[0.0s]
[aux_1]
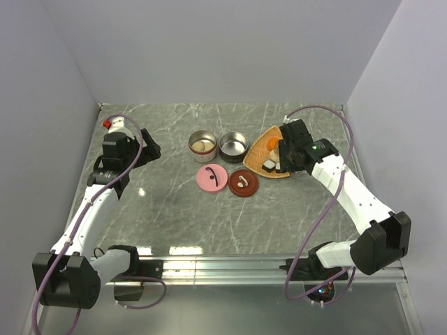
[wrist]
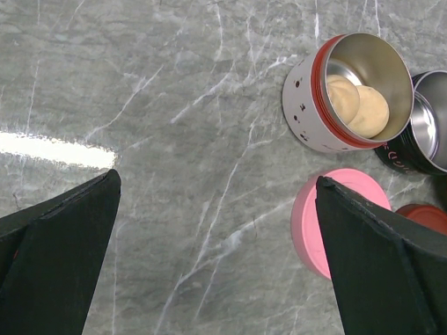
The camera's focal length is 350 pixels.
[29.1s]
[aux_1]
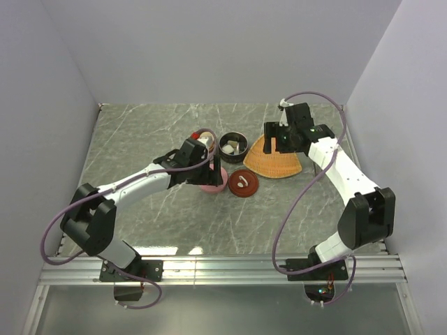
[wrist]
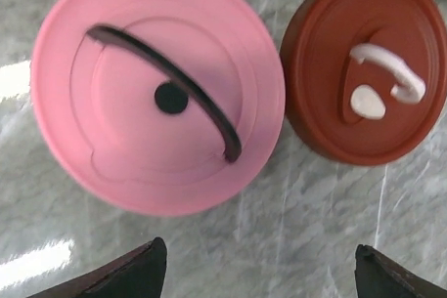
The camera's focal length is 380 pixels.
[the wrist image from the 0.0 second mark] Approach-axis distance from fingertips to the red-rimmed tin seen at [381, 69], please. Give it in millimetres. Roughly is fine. 212 mm.
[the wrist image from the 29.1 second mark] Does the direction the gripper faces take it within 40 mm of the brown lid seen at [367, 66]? No.
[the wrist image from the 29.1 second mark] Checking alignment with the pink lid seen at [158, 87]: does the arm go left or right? Left.
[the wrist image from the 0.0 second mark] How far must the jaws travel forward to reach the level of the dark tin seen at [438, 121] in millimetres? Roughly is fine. 224 mm.
